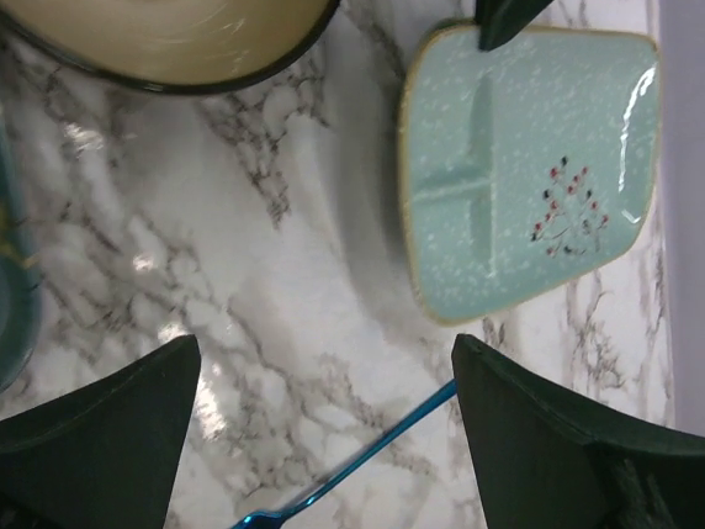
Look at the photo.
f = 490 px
Operator: how far is the hand from the glazed mint rectangular dish at pixel column 528, row 143 at the finger tips
Robot: 179 mm
Operator: how far is the hand from the brown bowl at pixel column 165, row 38 at the finger tips
Robot: 125 mm
